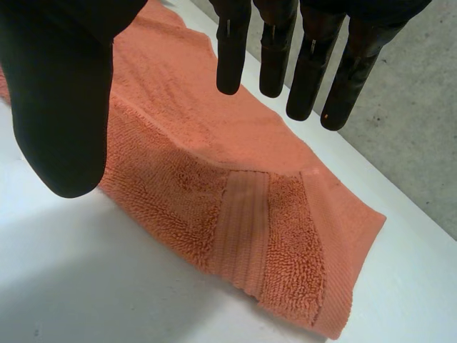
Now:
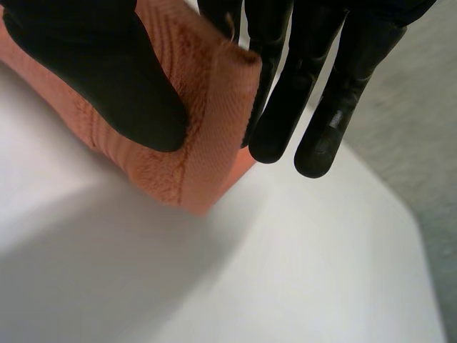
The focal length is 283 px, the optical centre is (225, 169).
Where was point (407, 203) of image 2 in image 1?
out of view
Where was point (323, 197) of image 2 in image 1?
[443, 304]
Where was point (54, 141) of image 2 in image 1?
[187, 264]
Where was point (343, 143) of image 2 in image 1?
[432, 221]
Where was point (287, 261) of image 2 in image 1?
out of view
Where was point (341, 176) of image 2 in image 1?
[447, 268]
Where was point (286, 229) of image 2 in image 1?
out of view
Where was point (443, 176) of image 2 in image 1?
out of view
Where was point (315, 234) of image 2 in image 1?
out of view
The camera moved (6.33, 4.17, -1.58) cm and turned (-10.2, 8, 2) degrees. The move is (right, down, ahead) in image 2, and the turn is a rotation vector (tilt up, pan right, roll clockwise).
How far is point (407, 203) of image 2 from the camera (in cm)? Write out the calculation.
Same point in image 1: out of view, so can't triangulate
Estimated depth ≈ 61.9 cm
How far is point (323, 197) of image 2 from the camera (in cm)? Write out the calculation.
Same point in image 1: (443, 304)
Lens distortion: small
With the camera's turn undone = (443, 304) rotated by (10.2, -8, -2) degrees = (379, 232)
Shift in x = 379 - 323 = 56 px
Pixels from centre = 379 - 225 = 154 px
Depth = (focal length · move right - pixels from centre · move ahead) / shift = (283 · 6.33 - 154 · (-1.58)) / 56 = (1791.39 - (-243.32)) / 56 = 2034.71 / 56 = 36.3 cm
